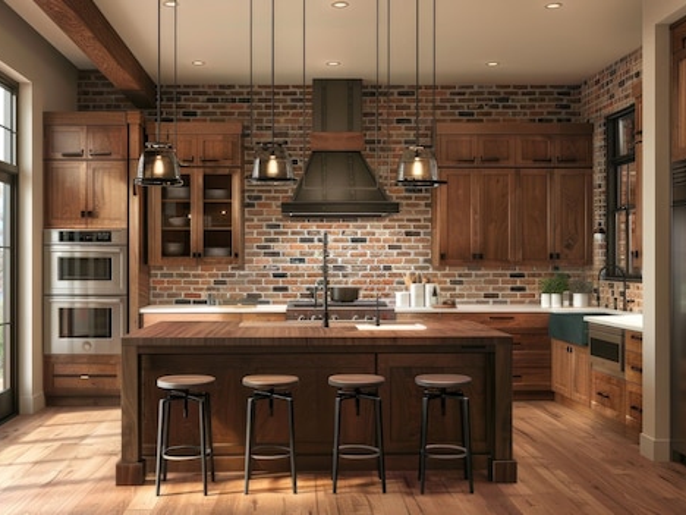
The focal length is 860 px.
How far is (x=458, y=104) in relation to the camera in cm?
875

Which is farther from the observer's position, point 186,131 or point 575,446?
point 186,131

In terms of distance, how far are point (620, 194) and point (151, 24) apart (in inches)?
177

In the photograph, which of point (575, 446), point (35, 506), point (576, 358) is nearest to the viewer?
point (35, 506)

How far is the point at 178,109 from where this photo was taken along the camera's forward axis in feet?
28.0

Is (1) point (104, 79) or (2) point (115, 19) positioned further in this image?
(1) point (104, 79)

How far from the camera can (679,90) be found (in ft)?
18.5

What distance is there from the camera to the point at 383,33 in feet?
22.3

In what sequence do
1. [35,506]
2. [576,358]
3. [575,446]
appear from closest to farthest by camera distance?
[35,506], [575,446], [576,358]

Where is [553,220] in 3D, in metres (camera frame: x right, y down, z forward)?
(2.05, -0.36, 8.41)

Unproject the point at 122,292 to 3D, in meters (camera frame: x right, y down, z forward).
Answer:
(-2.01, 0.32, 7.71)

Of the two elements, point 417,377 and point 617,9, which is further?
point 617,9

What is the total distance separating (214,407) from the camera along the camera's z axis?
527 cm

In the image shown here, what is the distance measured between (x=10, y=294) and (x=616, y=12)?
5298 millimetres

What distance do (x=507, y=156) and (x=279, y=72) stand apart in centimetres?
236

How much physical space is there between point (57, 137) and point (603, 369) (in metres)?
5.13

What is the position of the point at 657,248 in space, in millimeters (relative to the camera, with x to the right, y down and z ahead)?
(2068, -58, 5715)

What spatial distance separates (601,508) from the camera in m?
4.59

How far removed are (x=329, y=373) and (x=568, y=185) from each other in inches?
162

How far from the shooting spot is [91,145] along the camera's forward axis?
779 cm

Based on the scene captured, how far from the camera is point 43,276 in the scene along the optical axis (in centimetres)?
753

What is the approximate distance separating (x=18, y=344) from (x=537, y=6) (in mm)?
4987

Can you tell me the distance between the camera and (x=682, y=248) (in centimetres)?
552
